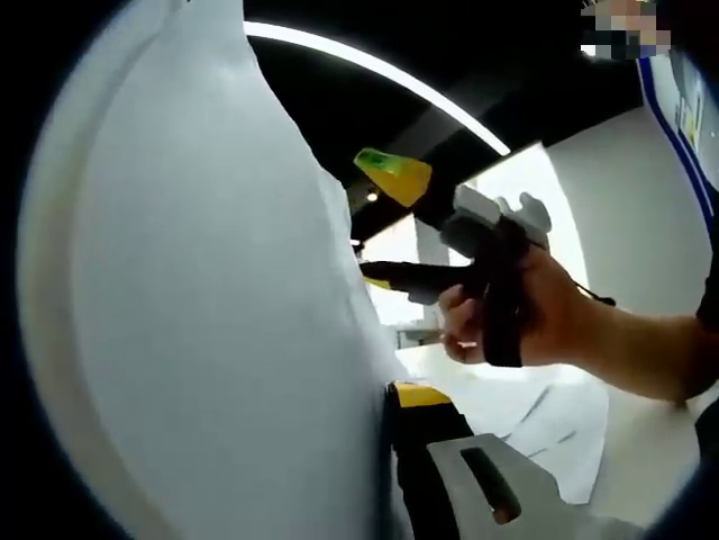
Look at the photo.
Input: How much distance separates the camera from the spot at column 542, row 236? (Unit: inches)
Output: Roughly 5.9 in.
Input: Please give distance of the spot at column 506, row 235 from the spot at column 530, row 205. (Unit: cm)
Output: Roughly 6.2 cm.
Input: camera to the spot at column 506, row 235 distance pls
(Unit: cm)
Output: Roughly 14.0 cm.
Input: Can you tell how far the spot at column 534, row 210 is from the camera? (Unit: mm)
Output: Roughly 166 mm.
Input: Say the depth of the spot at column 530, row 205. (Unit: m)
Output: Roughly 0.168 m.
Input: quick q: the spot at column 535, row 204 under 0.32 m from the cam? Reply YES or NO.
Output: YES.
